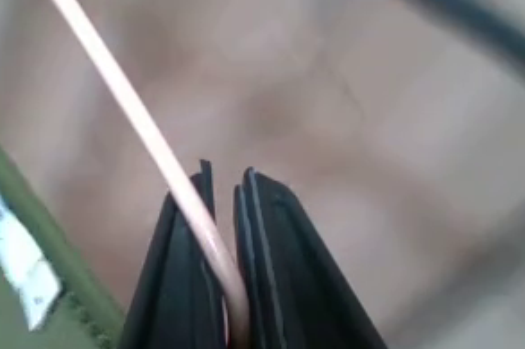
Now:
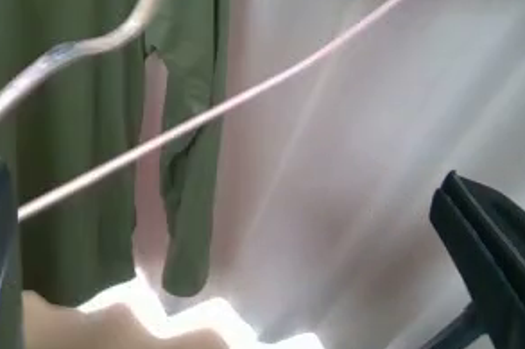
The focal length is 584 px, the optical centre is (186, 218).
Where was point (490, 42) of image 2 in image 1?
[362, 228]
